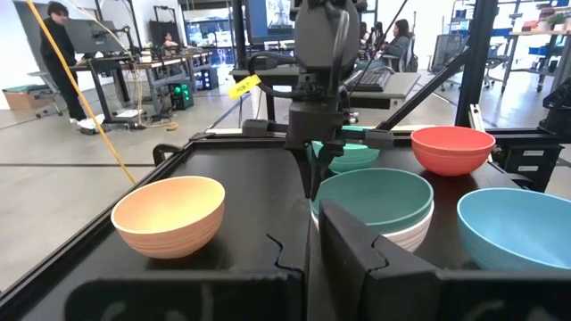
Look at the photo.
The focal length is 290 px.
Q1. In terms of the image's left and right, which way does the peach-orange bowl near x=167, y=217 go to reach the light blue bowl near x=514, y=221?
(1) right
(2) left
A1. 1

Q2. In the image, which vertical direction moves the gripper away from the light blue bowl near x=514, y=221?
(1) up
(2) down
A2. 1

